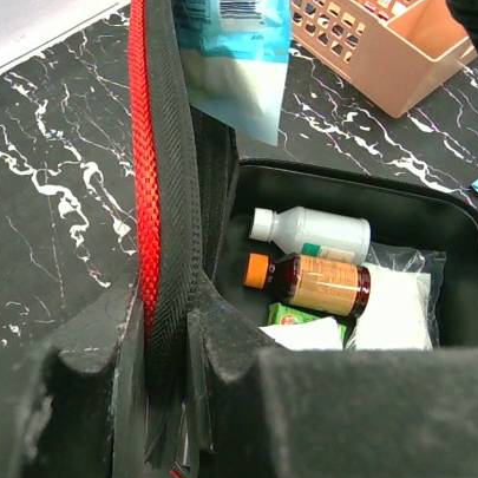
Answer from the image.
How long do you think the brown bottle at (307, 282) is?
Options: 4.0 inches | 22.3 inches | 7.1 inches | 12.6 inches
4.0 inches
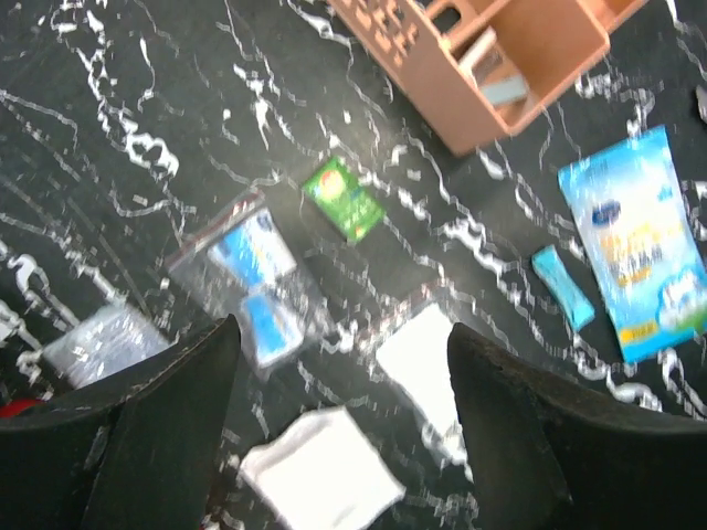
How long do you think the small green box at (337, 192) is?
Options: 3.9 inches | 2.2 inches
2.2 inches
